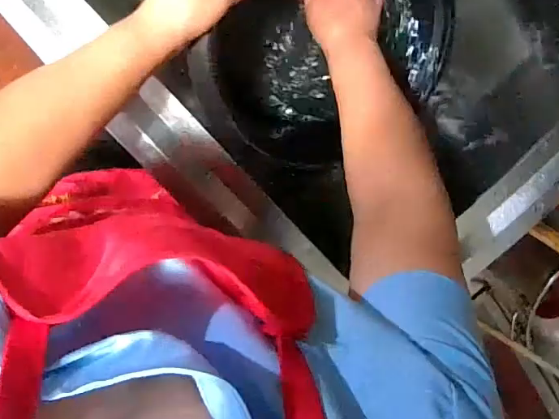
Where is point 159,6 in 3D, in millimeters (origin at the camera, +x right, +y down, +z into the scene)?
(-88, -151, 343)

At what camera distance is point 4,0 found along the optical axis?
0.41 meters

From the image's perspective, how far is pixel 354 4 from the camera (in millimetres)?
495

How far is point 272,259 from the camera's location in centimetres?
31.3

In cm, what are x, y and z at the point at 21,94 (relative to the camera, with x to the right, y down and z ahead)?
(-16.4, -7.0, 28.2)

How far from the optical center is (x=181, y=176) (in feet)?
1.59

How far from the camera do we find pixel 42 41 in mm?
433

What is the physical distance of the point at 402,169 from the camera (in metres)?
0.39

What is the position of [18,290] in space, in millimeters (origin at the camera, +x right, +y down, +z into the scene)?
(-122, 43, 213)

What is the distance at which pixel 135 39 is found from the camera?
1.095 ft

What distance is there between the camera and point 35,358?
0.18m

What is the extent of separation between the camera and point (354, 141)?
0.44 m
